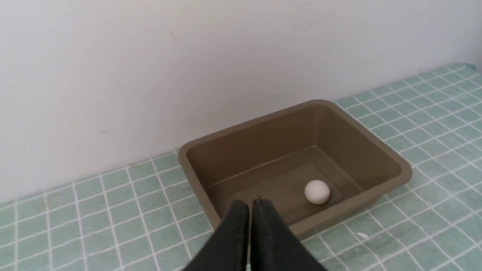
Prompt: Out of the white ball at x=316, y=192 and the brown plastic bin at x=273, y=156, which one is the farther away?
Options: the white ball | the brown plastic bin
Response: the brown plastic bin

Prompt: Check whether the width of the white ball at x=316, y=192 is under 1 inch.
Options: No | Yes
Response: No

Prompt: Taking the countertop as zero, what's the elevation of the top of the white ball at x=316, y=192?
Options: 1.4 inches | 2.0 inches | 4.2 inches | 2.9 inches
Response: 1.4 inches

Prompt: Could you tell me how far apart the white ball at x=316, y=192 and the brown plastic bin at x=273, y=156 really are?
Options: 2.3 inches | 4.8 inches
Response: 4.8 inches

